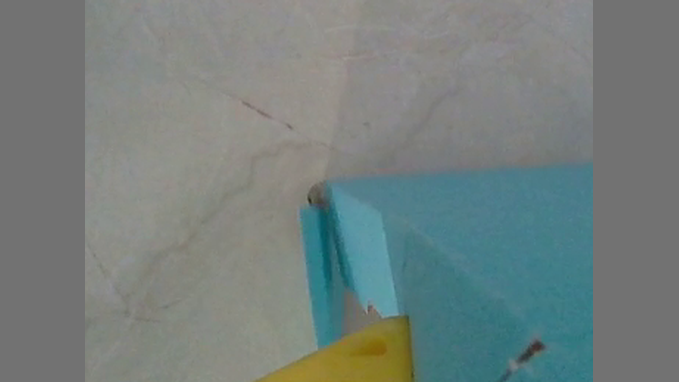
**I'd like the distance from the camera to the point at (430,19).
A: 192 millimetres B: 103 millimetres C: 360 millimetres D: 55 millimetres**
A: 192 millimetres

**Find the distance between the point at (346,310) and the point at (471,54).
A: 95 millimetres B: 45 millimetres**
A: 95 millimetres

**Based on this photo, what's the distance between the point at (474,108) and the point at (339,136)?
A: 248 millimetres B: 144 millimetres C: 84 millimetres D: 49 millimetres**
D: 49 millimetres

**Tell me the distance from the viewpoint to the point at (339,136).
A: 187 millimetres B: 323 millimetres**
A: 187 millimetres

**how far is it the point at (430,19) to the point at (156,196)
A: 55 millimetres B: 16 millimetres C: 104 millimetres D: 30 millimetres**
C: 104 millimetres

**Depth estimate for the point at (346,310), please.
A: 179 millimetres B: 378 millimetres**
A: 179 millimetres

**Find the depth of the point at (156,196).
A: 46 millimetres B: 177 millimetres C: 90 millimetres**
B: 177 millimetres

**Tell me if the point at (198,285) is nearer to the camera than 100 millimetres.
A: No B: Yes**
A: No

